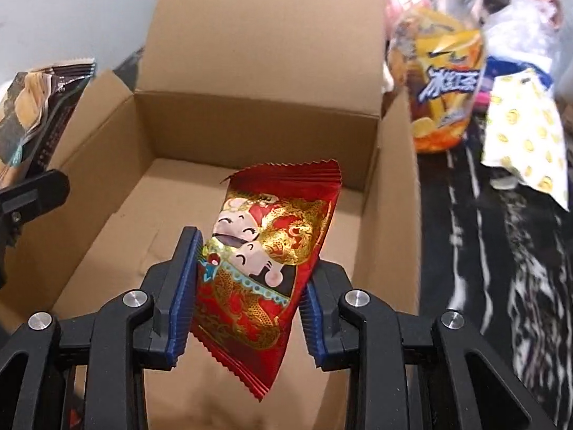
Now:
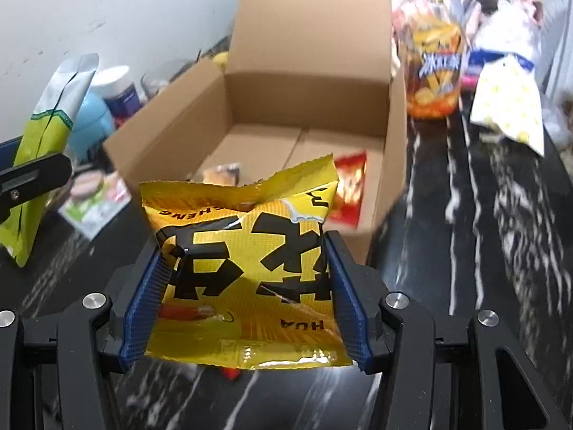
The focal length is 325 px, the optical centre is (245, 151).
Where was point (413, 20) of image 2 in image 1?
[414, 18]
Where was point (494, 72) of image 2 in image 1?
[510, 92]
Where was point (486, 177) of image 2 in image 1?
[500, 251]
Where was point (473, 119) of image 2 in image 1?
[486, 160]
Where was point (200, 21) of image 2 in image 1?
[138, 9]
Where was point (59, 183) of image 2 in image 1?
moved
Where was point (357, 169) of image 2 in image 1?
hidden
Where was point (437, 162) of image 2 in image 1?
[436, 229]
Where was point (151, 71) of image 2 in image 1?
hidden
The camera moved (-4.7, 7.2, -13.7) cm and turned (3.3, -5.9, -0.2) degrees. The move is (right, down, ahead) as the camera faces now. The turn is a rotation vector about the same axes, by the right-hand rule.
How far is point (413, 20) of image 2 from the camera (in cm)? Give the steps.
In image 1: (414, 18)
Lens distortion: too large to triangulate
Depth ≈ 38.1 cm
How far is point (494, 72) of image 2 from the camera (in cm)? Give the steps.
In image 1: (510, 92)
Lens distortion: too large to triangulate
Depth ≈ 40.8 cm
